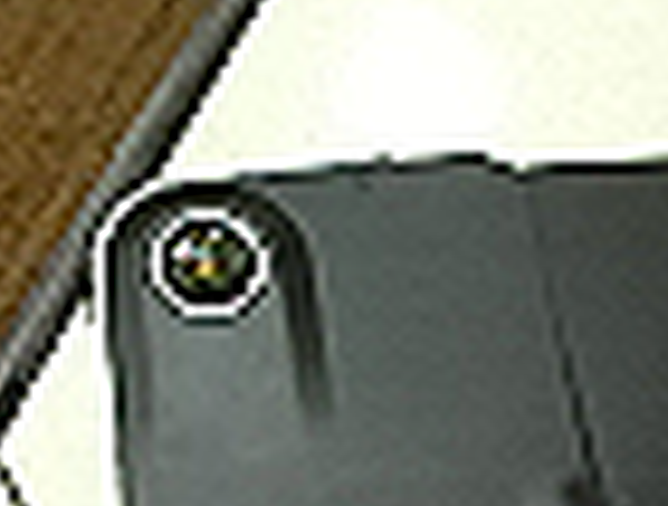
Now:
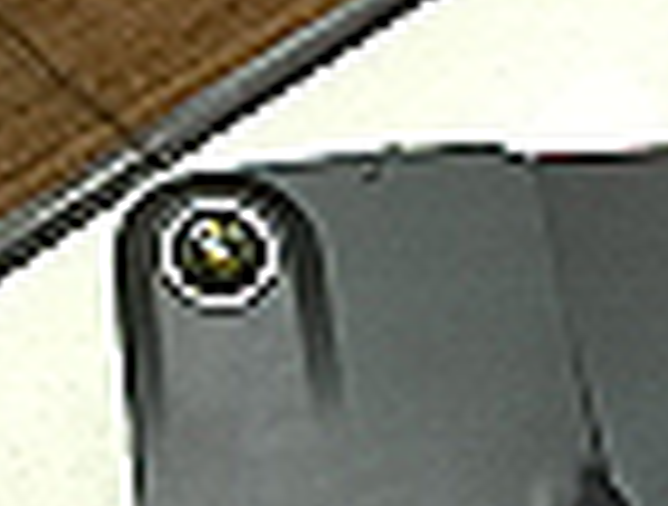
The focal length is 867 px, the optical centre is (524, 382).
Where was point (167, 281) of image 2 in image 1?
moved
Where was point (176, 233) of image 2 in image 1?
moved
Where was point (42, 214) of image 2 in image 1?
out of view
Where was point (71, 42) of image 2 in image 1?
out of view
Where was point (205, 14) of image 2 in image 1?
out of view
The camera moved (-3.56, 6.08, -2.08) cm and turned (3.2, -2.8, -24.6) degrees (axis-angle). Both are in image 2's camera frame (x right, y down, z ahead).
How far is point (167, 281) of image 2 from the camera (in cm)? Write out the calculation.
Same point in image 1: it moved, so can't triangulate
Depth by eye ≈ 41.4 cm
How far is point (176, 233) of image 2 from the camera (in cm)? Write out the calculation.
Same point in image 1: it moved, so can't triangulate
Depth by eye ≈ 41.8 cm
